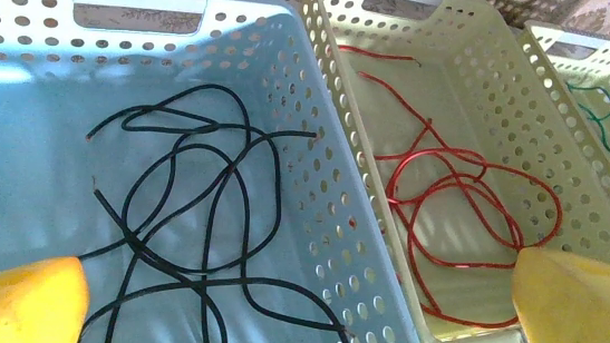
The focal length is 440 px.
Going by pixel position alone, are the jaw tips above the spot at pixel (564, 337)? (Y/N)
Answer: Y.
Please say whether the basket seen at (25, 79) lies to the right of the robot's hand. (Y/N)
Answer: N
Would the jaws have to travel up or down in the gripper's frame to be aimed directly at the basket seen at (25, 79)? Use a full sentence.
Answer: To aim directly at the basket seen at (25, 79), the end effector must shift, in its own frame, down.
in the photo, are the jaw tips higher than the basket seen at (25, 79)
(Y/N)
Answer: N.
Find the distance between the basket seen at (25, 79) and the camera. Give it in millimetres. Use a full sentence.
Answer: As far as I can tell, the basket seen at (25, 79) is 286 mm from the camera.
